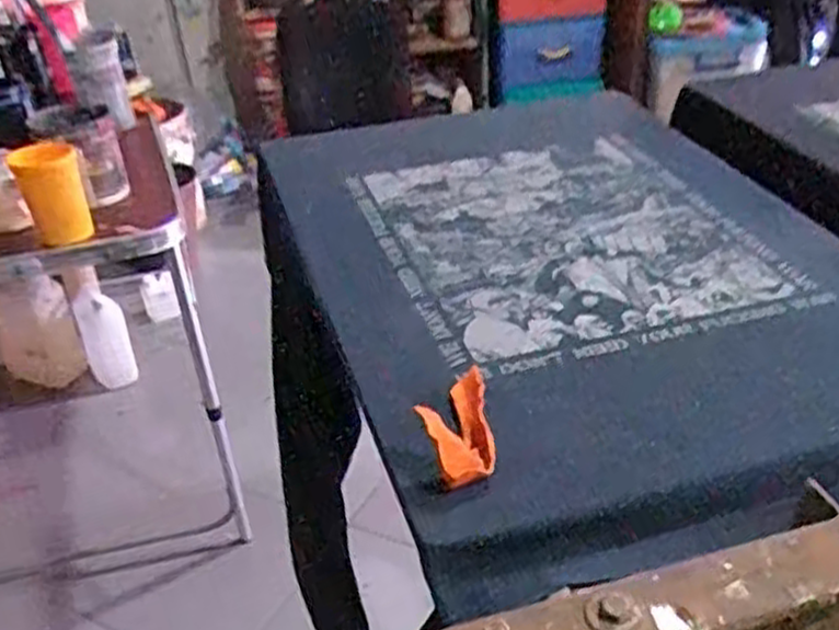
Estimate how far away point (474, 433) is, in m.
0.475
